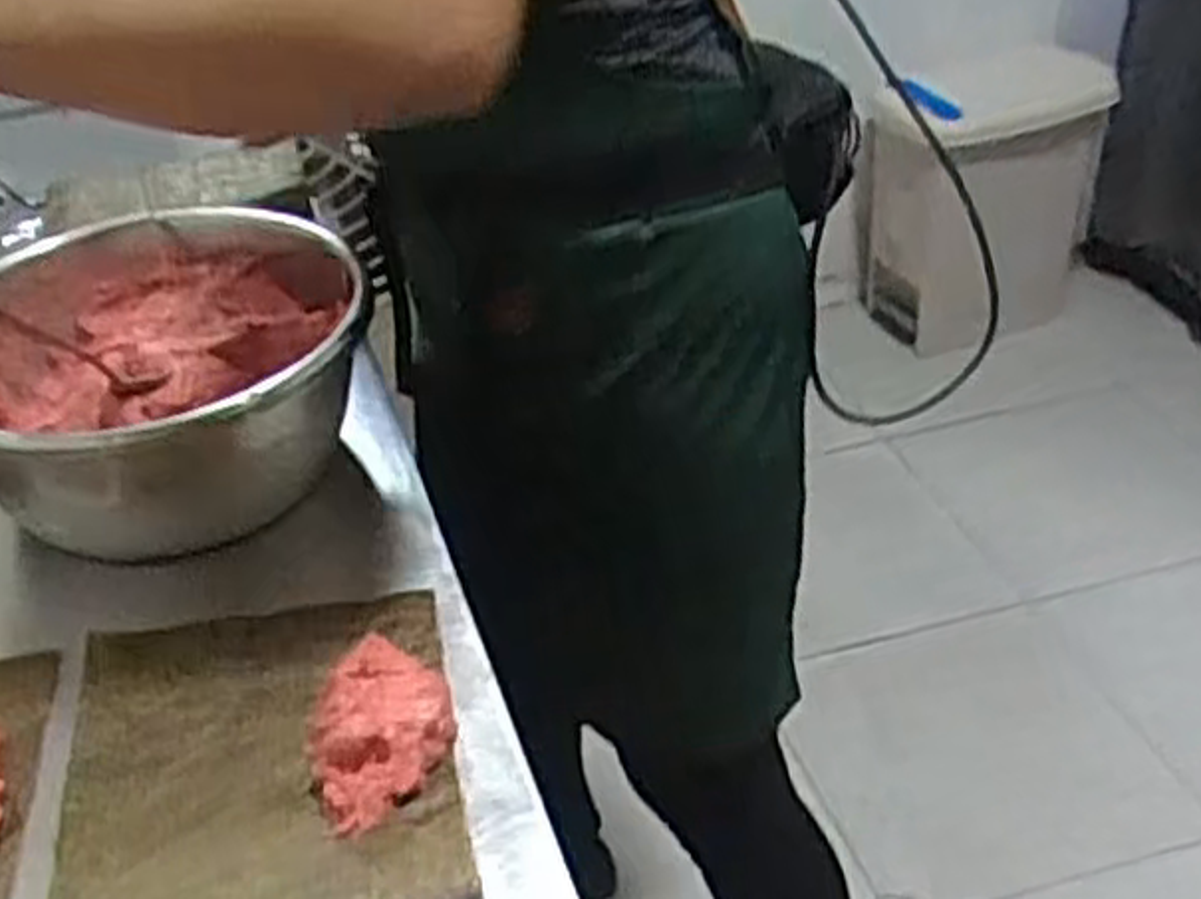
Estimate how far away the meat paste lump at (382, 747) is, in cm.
65.3
